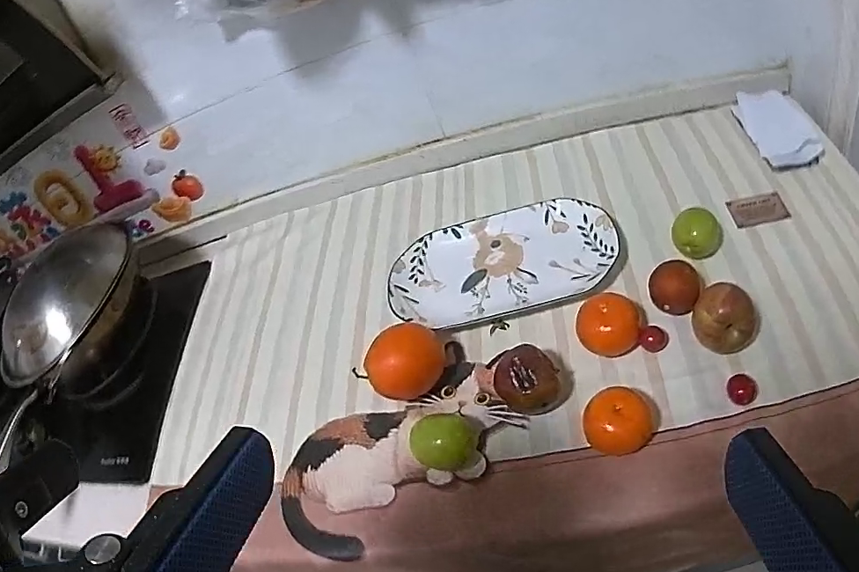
Which would you need a smaller bag to carry, the green fruit at (x=441, y=438) or the plate at (x=510, y=263)?
the green fruit
If the plate at (x=510, y=263) and the green fruit at (x=441, y=438) were each packed in a box cut exactly to size, which box would the green fruit at (x=441, y=438) go into, the smaller box or the bigger box?
the smaller box
If you flipped this picture across its vertical axis, on which side of the dark fruit at (x=676, y=283) would the green fruit at (x=441, y=438) be: right or left?
right
If a laser pointer held at the green fruit at (x=441, y=438) put its dot on the dark fruit at (x=676, y=283), in which direction across the image was it shining, left or right?
right
